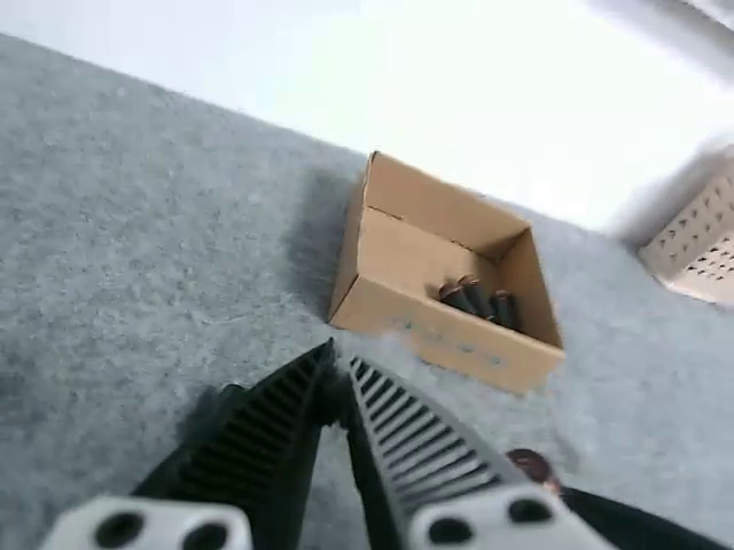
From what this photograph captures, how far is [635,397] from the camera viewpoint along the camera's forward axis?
419mm

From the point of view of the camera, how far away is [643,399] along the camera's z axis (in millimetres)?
421

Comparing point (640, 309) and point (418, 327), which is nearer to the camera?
point (418, 327)

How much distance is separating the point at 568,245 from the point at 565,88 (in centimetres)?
16.1

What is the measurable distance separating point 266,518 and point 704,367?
1.770ft

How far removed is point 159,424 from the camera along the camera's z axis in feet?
0.803

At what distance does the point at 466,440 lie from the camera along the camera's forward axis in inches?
3.57

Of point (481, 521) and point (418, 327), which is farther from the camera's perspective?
point (418, 327)

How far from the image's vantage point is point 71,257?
286 millimetres

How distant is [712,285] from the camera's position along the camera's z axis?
59.7 centimetres

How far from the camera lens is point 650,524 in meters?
0.153

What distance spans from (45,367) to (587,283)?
46.0cm

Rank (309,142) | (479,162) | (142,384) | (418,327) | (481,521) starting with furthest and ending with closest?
1. (479,162)
2. (309,142)
3. (418,327)
4. (142,384)
5. (481,521)

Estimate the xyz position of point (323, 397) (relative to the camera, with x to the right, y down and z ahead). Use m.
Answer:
(-0.009, 0.027, 0.111)

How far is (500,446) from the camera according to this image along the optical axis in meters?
0.324

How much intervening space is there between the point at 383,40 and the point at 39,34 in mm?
269

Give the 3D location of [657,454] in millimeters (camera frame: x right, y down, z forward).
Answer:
(213, 132, 381)

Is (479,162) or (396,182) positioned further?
(479,162)

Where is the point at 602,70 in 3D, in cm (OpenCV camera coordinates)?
(21.5, -18.5, 47.3)

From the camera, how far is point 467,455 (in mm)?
88

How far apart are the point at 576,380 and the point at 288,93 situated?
338 millimetres

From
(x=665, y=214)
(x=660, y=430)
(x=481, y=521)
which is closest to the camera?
(x=481, y=521)

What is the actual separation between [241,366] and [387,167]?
0.677ft
